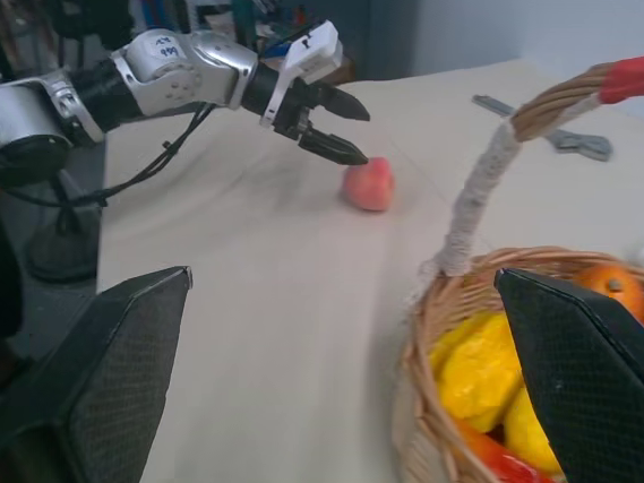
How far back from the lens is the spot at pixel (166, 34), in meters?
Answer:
Roughly 0.375 m.
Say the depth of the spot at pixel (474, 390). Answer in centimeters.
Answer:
Maybe 26.1 cm.
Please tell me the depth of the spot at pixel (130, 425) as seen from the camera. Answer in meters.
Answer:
I'd say 0.069 m.
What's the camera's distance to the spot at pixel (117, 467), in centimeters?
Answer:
Approximately 6.4 cm.
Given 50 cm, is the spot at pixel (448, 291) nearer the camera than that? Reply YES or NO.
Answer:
YES
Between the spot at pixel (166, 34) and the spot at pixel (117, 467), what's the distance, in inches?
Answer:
Straight line: 15.3 in.
